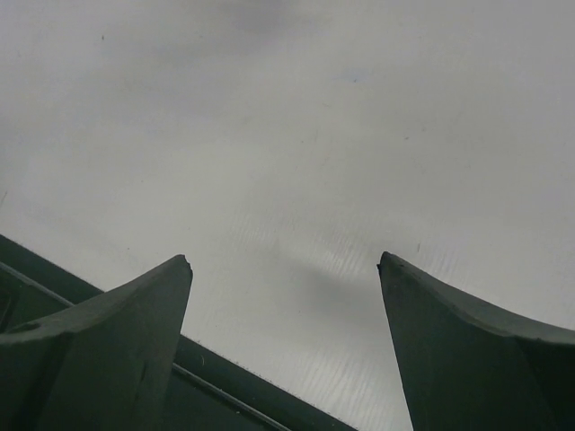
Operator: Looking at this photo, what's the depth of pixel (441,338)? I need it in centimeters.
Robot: Its depth is about 8.9 centimeters.
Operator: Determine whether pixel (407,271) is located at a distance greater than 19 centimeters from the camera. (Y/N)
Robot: N
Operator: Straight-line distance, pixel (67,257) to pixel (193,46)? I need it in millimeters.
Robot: 280 millimeters
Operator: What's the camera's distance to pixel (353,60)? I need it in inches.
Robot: It's roughly 13.6 inches from the lens.
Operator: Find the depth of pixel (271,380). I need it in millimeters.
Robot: Its depth is about 325 millimeters.
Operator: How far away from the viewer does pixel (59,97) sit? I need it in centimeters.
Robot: Roughly 43.2 centimeters from the viewpoint.
